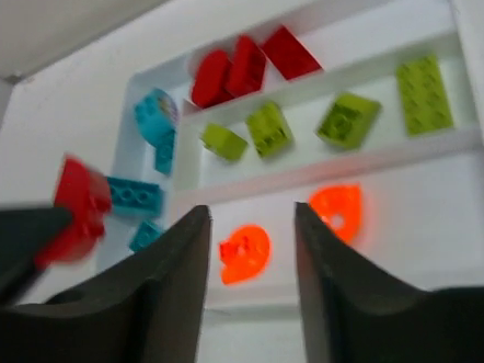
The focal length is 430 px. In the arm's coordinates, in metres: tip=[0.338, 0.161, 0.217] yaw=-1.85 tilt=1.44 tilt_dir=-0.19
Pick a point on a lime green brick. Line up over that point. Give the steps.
Lime green brick: at (422, 89)
Spot straight below the gripper: (416, 307)
Gap right in the image: about 0.040 m
Gap up in the image: about 0.145 m
Image right, in the arm's axes = (cos(yaw), sin(yaw)) = (cos(-1.85), sin(-1.85)) = (-0.276, -0.961)
Image up, in the arm's axes = (-sin(yaw), cos(yaw)) = (0.961, -0.276)
Move = gap right * image right + gap up * image up = 0.040 * (-0.276, -0.961) + 0.145 * (0.961, -0.276) = (0.128, -0.078) m
New position = tip + move = (0.338, 0.161) + (0.128, -0.078) = (0.466, 0.083) m
Length of the move = sqrt(0.128^2 + (-0.078)^2) = 0.150 m
Lined up already (within 0.02 m)? 0.150 >= 0.02, so no
